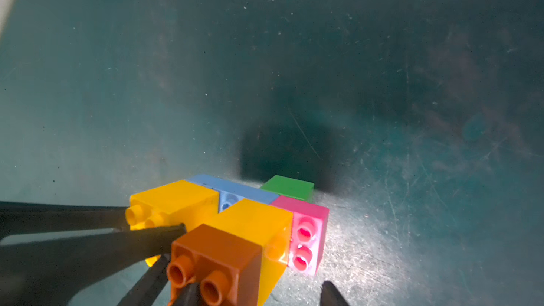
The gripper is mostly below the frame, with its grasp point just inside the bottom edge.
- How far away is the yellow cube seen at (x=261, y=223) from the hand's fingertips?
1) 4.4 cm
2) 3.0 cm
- 2
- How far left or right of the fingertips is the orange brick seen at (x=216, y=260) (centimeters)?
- 1.3 cm left
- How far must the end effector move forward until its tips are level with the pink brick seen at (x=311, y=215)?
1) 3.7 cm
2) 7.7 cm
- 1
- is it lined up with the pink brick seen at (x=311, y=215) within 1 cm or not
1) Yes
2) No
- 2
